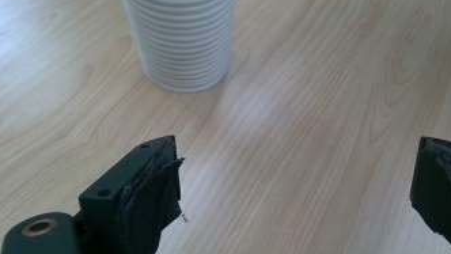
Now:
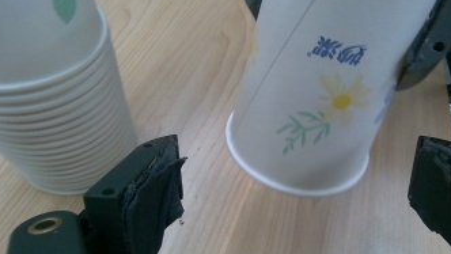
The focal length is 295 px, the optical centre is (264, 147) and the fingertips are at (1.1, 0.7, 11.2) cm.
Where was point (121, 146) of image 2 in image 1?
[221, 58]
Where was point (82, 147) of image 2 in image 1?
[194, 48]
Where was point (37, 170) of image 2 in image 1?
[155, 59]
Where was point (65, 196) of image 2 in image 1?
[172, 91]
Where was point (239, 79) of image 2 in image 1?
[321, 28]
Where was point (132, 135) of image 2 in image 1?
[228, 53]
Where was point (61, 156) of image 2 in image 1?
[176, 51]
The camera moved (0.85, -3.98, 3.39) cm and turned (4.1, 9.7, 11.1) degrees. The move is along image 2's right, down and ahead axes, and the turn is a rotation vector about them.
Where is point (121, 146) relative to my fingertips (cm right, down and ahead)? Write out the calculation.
Match in image 1: (221, 58)
Lens distortion: small
Corrected for the turn = (221, 58) rotated by (-4.1, -9.7, -11.1) degrees = (155, 92)
Shift in y = 92 - 146 = -54 px
Pixels from centre = 92 - 147 = -55 px
Depth = (focal length * move down - pixels from centre * move ahead) / shift = (295 * (-3.98) - (-55) * 3.39) / (-54) = (-1174.1 - (-186.45)) / (-54) = -987.65 / (-54) = 18.3 cm
Right of the camera = (x - centre x) * depth / focal length = (121 - 264) * 18.3 / 295 = -8.9 cm
Down from the camera = (y - centre y) * depth / focal length = (146 - 147) * 18.3 / 295 = -0.1 cm
Offset = (right, down, depth) - fingertips = (-8.9, -0.1, 18.3) - (1.1, 0.7, 11.2) = (-10.0, -0.8, 7.1) cm
If I closed now, would that point be between the fingertips? no
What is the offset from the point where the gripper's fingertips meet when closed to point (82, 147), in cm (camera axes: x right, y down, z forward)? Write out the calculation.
Match in image 1: (194, 48)
Lens distortion: small
Corrected for the turn = (194, 48) rotated by (-4.1, -9.7, -11.1) degrees = (124, 86)
Shift in y = 86 - 147 = -61 px
Pixels from centre = 86 - 147 = -61 px
Depth = (focal length * move down - pixels from centre * move ahead) / shift = (295 * (-3.98) - (-61) * 3.39) / (-61) = (-1174.1 - (-206.79)) / (-61) = -967.31 / (-61) = 15.9 cm
Right of the camera: about -10.0 cm
Down from the camera: about 0.0 cm
Offset = (right, down, depth) - fingertips = (-10.0, 0.0, 15.9) - (1.1, 0.7, 11.2) = (-11.1, -0.7, 4.7) cm
If I closed now, would that point be between the fingertips? no
